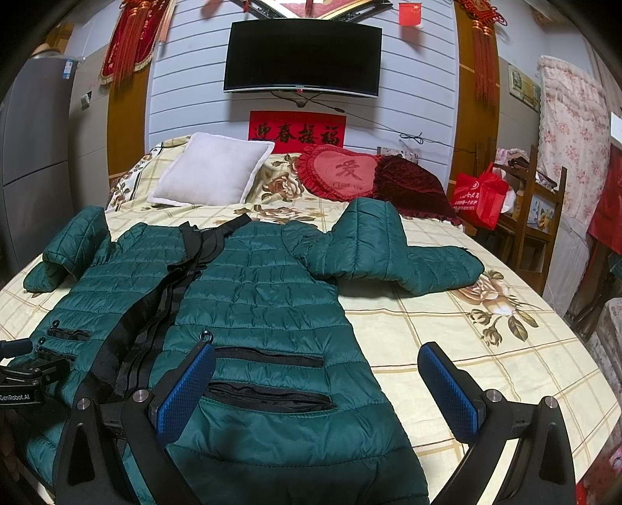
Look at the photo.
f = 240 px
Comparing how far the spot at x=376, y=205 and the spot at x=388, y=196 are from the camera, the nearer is the spot at x=376, y=205.
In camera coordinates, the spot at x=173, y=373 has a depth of 8 centimetres.
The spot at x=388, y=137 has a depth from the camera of 108 centimetres.
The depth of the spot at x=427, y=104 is 97 centimetres.
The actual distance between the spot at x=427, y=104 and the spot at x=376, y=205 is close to 114 centimetres.
